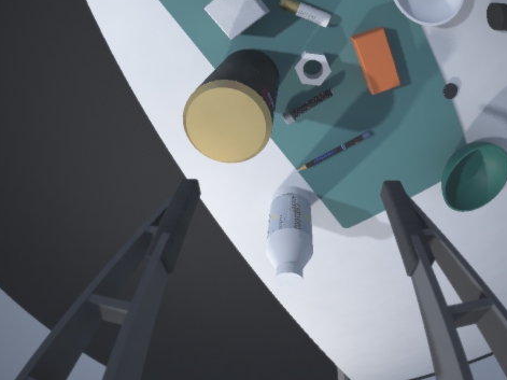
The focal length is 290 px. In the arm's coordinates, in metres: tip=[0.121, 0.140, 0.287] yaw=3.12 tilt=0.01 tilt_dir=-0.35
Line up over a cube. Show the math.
Cube: at (236, 9)
Going straight down, the gripper lands at: (293, 57)
Gap right in the picture ~ -0.049 m
Gap up in the picture ~ 0.054 m
Picture right, in the arm's axes = (cos(yaw), sin(yaw)) = (cos(3.12), sin(3.12)) = (-1.000, 0.022)
Picture up, in the arm's axes = (-sin(yaw), cos(yaw)) = (-0.022, -1.000)
Move = gap right * picture right + gap up * picture up = -0.049 * (-1.000, 0.022) + 0.054 * (-0.022, -1.000) = (0.048, -0.055) m
Goal = tip + move = (0.121, 0.140) + (0.048, -0.055) = (0.169, 0.085) m
Distance to move = sqrt(0.048**2 + (-0.055)**2) = 0.073 m
Lined up to begin with (within 0.02 m)? 0.073 >= 0.02, so no
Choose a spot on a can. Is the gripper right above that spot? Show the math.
Can: at (234, 108)
Going straight down, the gripper lands at: (293, 57)
Gap right in the picture ~ -0.039 m
Gap up in the picture ~ -0.009 m
Picture right, in the arm's axes = (cos(yaw), sin(yaw)) = (cos(3.12), sin(3.12)) = (-1.000, 0.022)
Picture up, in the arm's axes = (-sin(yaw), cos(yaw)) = (-0.022, -1.000)
Move = gap right * picture right + gap up * picture up = -0.039 * (-1.000, 0.022) + (-0.009) * (-0.022, -1.000) = (0.039, 0.008) m
Goal = tip + move = (0.121, 0.140) + (0.039, 0.008) = (0.160, 0.148) m
Distance to move = sqrt(0.039**2 + 0.008**2) = 0.040 m
Lined up (within 0.02 m)? 0.040 >= 0.02, so no
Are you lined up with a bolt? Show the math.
Bolt: at (306, 107)
Going straight down, the gripper lands at: (293, 57)
Gap right in the picture ~ 0.015 m
Gap up in the picture ~ -0.052 m
Picture right, in the arm's axes = (cos(yaw), sin(yaw)) = (cos(3.12), sin(3.12)) = (-1.000, 0.022)
Picture up, in the arm's axes = (-sin(yaw), cos(yaw)) = (-0.022, -1.000)
Move = gap right * picture right + gap up * picture up = 0.015 * (-1.000, 0.022) + (-0.052) * (-0.022, -1.000) = (-0.014, 0.052) m
Goal = tip + move = (0.121, 0.140) + (-0.014, 0.052) = (0.107, 0.192) m
Distance to move = sqrt((-0.014)**2 + 0.052**2) = 0.054 m
Lined up (within 0.02 m)? 0.054 >= 0.02, so no
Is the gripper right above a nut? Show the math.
Nut: at (317, 76)
Going straight down, the gripper lands at: (293, 57)
Gap right in the picture ~ 0.025 m
Gap up in the picture ~ -0.017 m
Picture right, in the arm's axes = (cos(yaw), sin(yaw)) = (cos(3.12), sin(3.12)) = (-1.000, 0.022)
Picture up, in the arm's axes = (-sin(yaw), cos(yaw)) = (-0.022, -1.000)
Move = gap right * picture right + gap up * picture up = 0.025 * (-1.000, 0.022) + (-0.017) * (-0.022, -1.000) = (-0.025, 0.018) m
Goal = tip + move = (0.121, 0.140) + (-0.025, 0.018) = (0.096, 0.158) m
Distance to move = sqrt((-0.025)**2 + 0.018**2) = 0.031 m
Lined up (within 0.02 m)? 0.031 >= 0.02, so no
